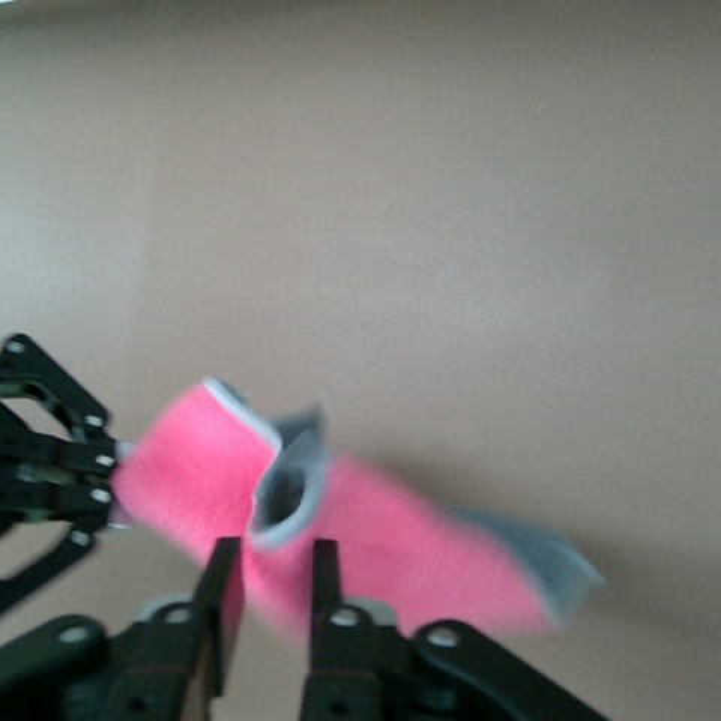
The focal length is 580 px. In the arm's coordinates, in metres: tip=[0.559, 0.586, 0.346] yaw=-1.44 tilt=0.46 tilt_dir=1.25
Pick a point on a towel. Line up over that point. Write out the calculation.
Towel: pixel (356, 541)
Where the gripper would land: (284, 570)
Offset right in the image ≈ 0.008 m
Offset up in the image ≈ 0.000 m
Image right, in the arm's axes = (cos(yaw), sin(yaw)) = (cos(-1.44), sin(-1.44)) = (0.130, -0.991)
Image up, in the arm's axes = (-sin(yaw), cos(yaw)) = (0.991, 0.130)
Move = offset right × image right + offset up × image up = 0.008 × (0.130, -0.991) + 0.000 × (0.991, 0.130) = (0.001, -0.008) m
New position = tip + move = (0.559, 0.586) + (0.001, -0.008) = (0.560, 0.578) m
Length of the move = √(0.001² + (-0.008)²) = 0.008 m
Lined up already (within 0.02 m)? 0.008 < 0.02, so yes
